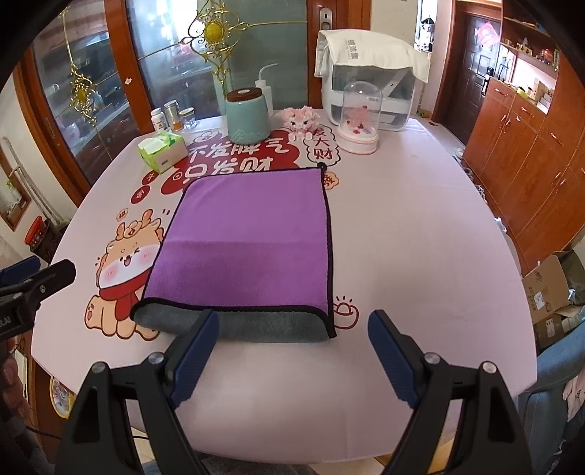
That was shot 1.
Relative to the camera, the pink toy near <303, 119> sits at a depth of 48.0cm.
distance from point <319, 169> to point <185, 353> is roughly 42.3cm
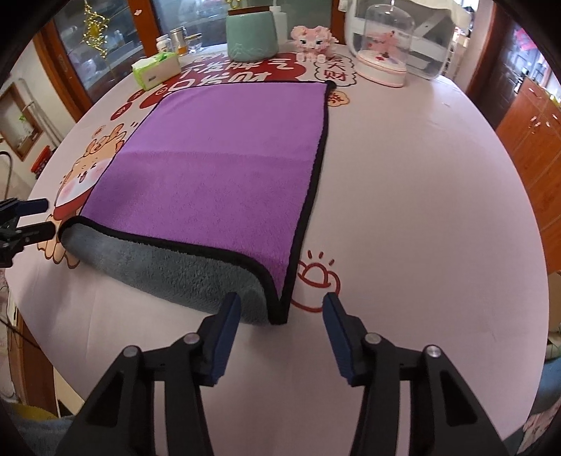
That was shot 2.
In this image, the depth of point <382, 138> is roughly 21.9cm.
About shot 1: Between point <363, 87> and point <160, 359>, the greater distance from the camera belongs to point <363, 87>.
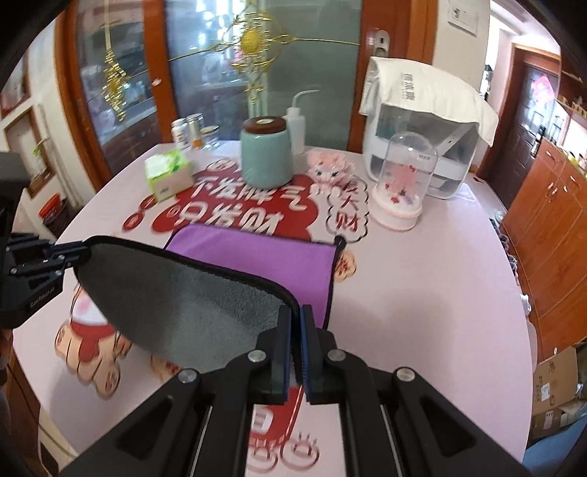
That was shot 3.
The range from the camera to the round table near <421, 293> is 30.3cm.
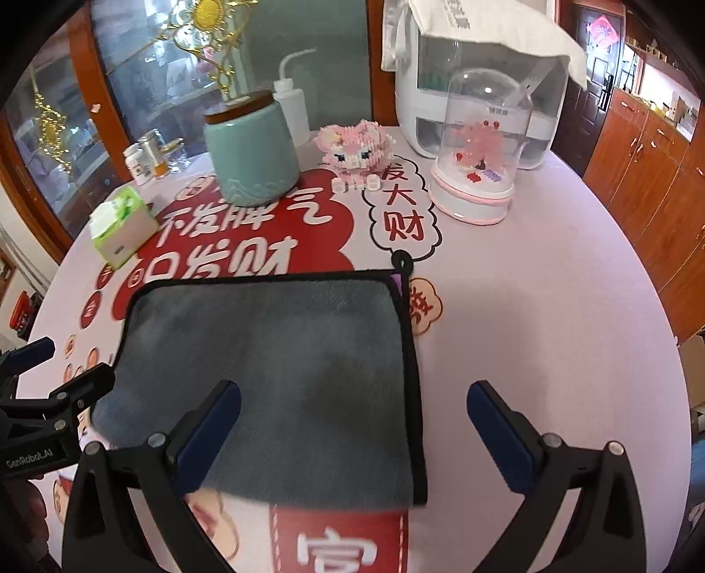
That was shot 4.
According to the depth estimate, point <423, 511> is 14.0cm from the camera.
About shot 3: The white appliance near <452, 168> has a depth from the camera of 38.2cm.
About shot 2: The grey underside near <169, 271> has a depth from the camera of 14.3cm.
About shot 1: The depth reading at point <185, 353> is 7.8cm.
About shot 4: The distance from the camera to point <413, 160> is 36.4cm.
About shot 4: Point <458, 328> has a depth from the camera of 21.4cm.
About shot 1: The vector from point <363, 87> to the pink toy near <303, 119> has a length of 17.0cm.
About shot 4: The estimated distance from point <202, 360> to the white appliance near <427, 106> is 39.1cm.
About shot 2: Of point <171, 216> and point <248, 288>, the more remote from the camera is point <171, 216>.
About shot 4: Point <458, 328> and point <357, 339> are 8.5cm apart.
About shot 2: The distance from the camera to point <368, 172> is 19.7cm.
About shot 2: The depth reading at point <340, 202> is 18.4cm.
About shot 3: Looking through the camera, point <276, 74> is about 49.7cm away.
